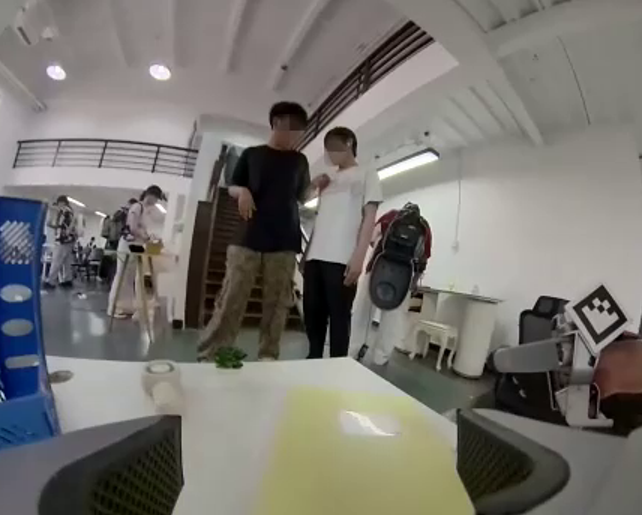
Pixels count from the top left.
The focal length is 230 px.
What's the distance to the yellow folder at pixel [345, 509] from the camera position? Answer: 13.0cm
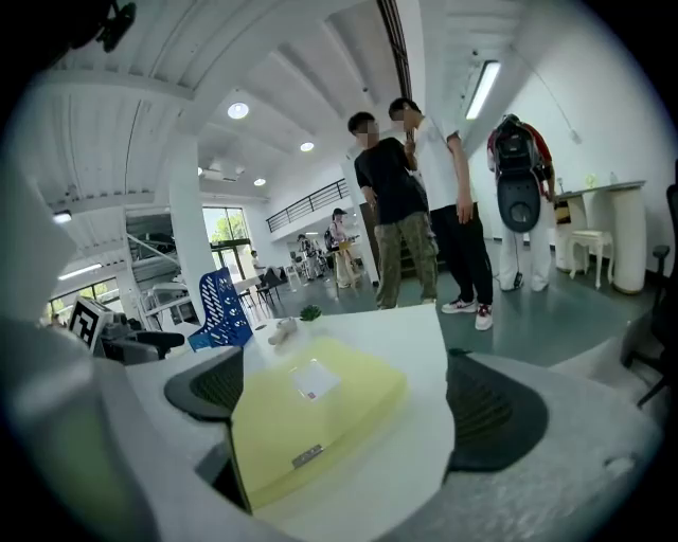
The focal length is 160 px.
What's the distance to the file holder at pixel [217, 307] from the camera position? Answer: 52.3cm
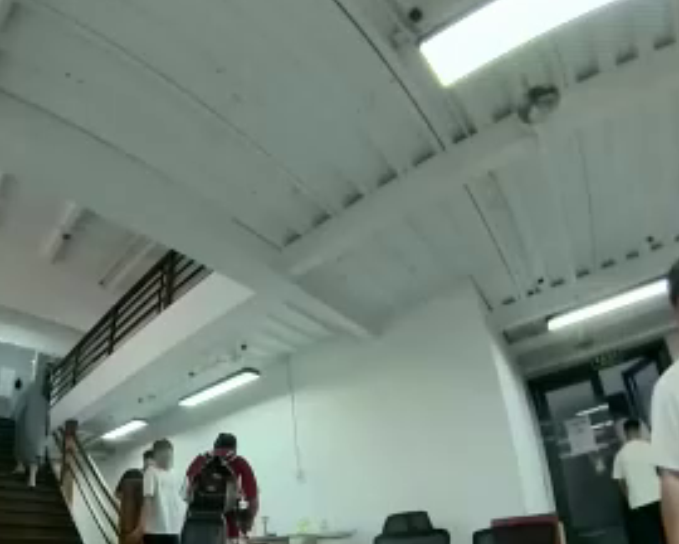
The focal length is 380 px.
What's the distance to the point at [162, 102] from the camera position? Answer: 173.3cm
